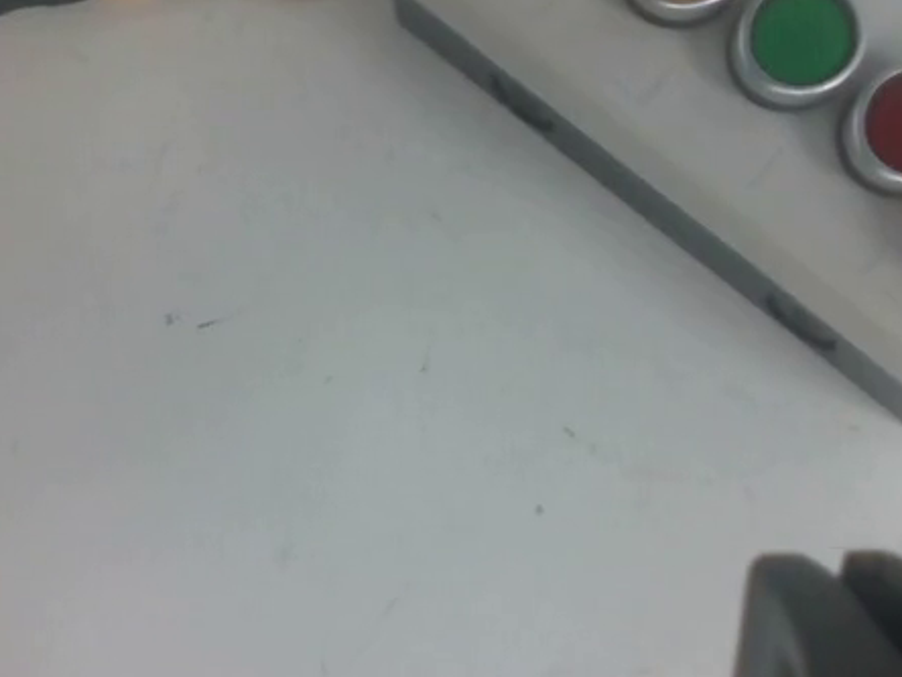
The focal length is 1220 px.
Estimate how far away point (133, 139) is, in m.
0.380
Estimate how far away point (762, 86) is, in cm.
28.8
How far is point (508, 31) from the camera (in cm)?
30.7
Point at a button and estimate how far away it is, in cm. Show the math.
Position in the image: (799, 37)
Edge pixels: (732, 43), (862, 43)
Apparent size = 862 - 732 = 130 px
True size ≈ 2.9 cm
Distance from the camera = focal length · true size / apparent size = 1220 · 2.9 / 130 = 27.2 cm
